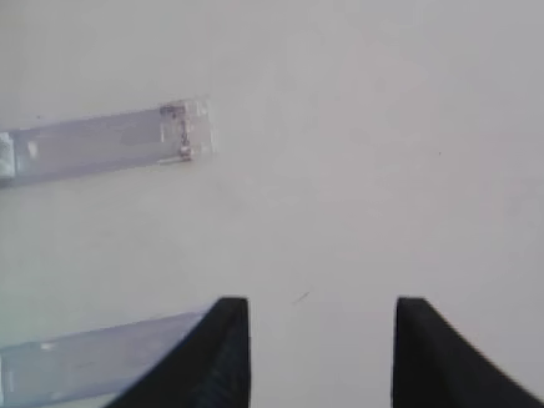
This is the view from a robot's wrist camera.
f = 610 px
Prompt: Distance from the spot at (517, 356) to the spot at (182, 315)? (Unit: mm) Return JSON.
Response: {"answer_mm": 183}

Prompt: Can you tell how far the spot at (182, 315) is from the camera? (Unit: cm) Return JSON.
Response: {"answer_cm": 33.9}

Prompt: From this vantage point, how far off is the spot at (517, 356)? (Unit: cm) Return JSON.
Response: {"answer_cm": 31.8}

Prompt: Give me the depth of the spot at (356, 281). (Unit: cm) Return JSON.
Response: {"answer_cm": 33.8}

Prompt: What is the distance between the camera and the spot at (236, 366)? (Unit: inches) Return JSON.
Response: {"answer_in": 4.1}

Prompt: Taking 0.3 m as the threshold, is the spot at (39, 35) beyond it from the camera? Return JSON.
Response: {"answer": true}

